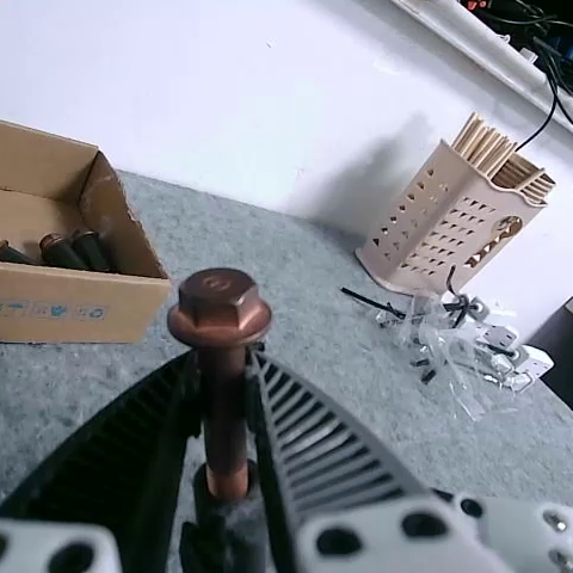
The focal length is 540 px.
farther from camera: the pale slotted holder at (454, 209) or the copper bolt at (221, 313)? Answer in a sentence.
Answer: Depth comparison of the pale slotted holder at (454, 209) and the copper bolt at (221, 313): the farther is the pale slotted holder.
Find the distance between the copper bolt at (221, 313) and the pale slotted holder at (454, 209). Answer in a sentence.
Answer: The 3D distance between the copper bolt at (221, 313) and the pale slotted holder at (454, 209) comes to 0.504 m.
